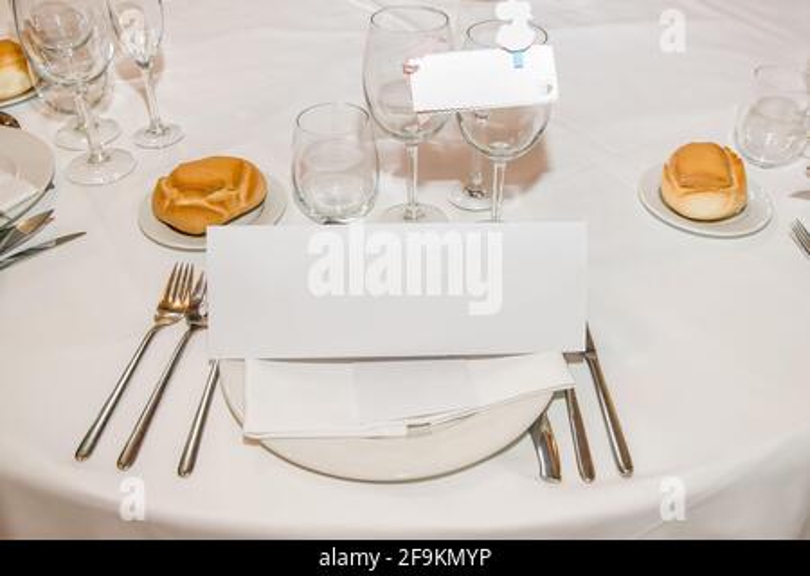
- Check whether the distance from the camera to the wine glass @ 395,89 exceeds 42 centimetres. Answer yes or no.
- yes
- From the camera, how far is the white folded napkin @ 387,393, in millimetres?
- It's about 860 millimetres away.
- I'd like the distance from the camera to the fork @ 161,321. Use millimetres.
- The fork @ 161,321 sits about 957 millimetres away.
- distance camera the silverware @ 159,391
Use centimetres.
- Estimated at 88.5 centimetres.
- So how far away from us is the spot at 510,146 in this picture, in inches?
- The depth is 39.1 inches.
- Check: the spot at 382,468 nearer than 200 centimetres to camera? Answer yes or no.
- yes
